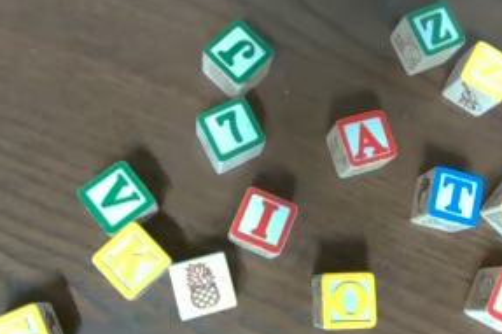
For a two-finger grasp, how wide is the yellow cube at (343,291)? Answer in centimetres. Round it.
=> To grasp the yellow cube at (343,291), the gripper must open about 3 cm.
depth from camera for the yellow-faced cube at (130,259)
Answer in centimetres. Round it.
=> Along the camera's viewing axis, the yellow-faced cube at (130,259) is 30 cm out.
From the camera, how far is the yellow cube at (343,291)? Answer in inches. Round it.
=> The yellow cube at (343,291) sits 12 in from the camera.
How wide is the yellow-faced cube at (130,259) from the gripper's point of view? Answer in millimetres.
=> Width-wise, the yellow-faced cube at (130,259) comes in at 29 mm.
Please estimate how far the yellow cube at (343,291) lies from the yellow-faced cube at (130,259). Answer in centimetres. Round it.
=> The 3D distance between the yellow cube at (343,291) and the yellow-faced cube at (130,259) comes to 11 cm.
